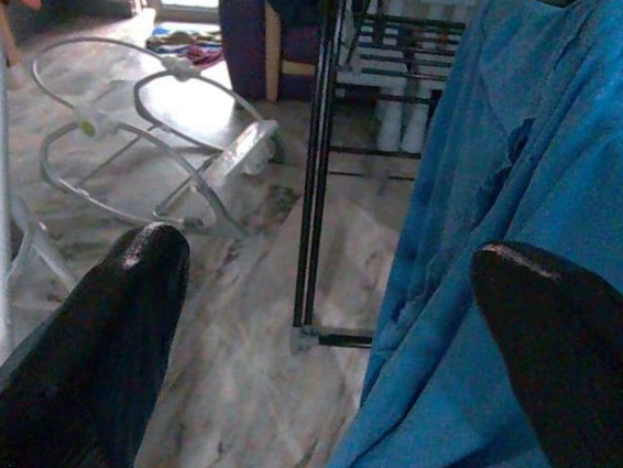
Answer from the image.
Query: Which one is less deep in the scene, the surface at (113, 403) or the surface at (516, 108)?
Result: The surface at (113, 403), by the look of it.
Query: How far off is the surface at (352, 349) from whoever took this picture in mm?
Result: Maybe 915 mm.
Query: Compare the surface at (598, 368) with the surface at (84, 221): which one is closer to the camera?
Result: The surface at (598, 368) is closer to the camera.
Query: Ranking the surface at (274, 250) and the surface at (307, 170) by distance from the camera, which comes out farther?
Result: It's the surface at (274, 250).
